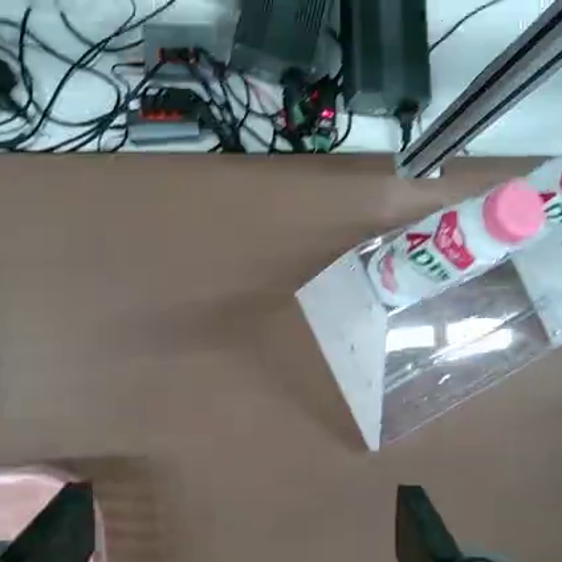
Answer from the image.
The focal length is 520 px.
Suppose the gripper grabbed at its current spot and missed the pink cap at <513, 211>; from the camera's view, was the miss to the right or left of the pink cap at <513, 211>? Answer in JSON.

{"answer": "left"}

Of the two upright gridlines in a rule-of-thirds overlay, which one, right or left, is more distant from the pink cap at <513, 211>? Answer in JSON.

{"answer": "left"}

